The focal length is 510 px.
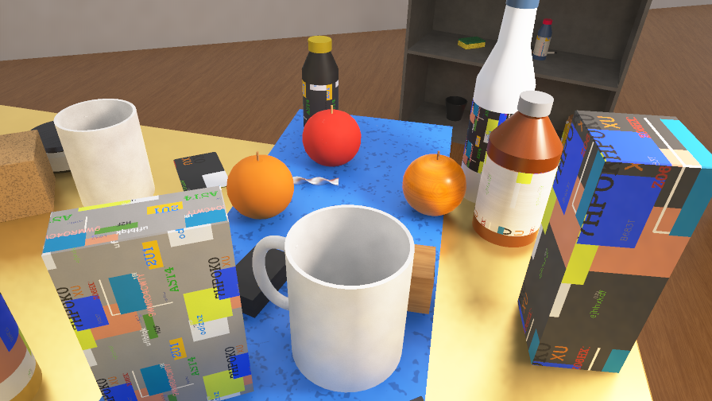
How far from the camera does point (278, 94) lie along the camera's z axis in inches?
90.36

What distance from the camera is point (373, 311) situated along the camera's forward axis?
332mm

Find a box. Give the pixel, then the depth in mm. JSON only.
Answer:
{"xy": [153, 296], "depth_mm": 296}

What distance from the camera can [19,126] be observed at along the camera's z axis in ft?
2.320

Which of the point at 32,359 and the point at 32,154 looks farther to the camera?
the point at 32,154

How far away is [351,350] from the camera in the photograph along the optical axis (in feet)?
1.151

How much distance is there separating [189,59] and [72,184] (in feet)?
7.269

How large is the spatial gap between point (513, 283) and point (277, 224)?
0.808 ft

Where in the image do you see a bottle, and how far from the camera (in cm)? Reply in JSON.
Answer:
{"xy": [499, 87], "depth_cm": 50.5}

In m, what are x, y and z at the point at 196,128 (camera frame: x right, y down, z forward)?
(-0.630, -0.284, 2.005)

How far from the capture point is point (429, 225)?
547mm

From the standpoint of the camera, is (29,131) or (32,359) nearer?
(32,359)

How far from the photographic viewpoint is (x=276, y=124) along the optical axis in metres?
2.052

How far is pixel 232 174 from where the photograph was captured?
519 mm

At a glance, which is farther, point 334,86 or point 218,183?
point 334,86

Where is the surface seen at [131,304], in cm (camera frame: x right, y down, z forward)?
(-13.0, 6.0, 29.4)

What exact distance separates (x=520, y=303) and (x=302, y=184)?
11.18 inches

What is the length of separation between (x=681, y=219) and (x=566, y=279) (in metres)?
0.079

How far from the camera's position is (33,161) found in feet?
1.682
